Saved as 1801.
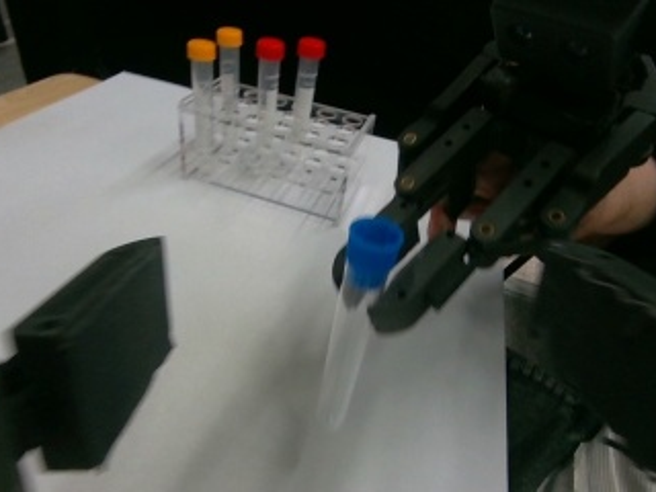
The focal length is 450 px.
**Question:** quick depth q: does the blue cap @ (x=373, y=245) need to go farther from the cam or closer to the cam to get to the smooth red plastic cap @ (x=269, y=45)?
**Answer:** Farther.

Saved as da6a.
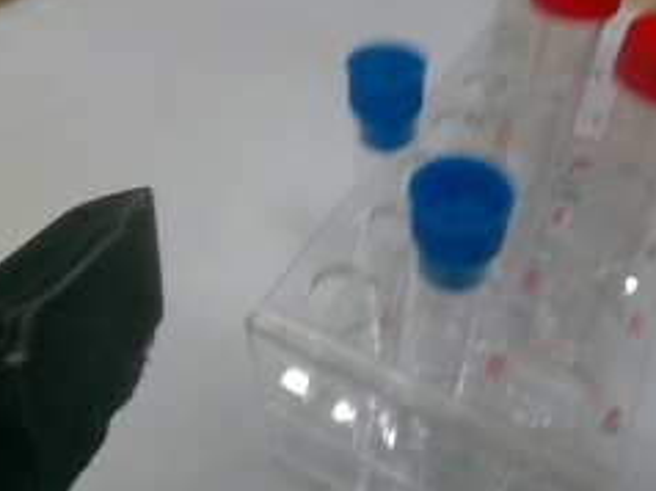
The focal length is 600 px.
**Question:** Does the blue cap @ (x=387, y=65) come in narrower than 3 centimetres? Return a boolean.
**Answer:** True

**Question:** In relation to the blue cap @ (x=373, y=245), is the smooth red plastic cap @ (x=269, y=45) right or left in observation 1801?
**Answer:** Left.

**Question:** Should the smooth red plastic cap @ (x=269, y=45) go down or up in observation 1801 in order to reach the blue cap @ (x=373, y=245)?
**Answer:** Down.

